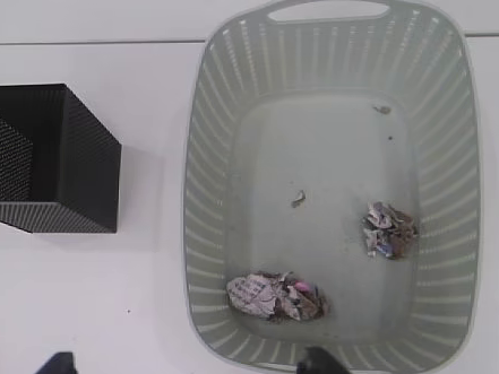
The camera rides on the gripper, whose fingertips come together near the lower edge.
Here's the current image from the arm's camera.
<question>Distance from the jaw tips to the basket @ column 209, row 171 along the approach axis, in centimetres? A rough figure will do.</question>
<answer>Looking down the gripper's axis, the fingertips are behind the basket @ column 209, row 171 by 26 cm.</answer>
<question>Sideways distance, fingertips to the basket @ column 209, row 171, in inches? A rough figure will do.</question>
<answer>The side-to-side move that centers the gripper on the basket @ column 209, row 171 is 1 in to the right.</answer>
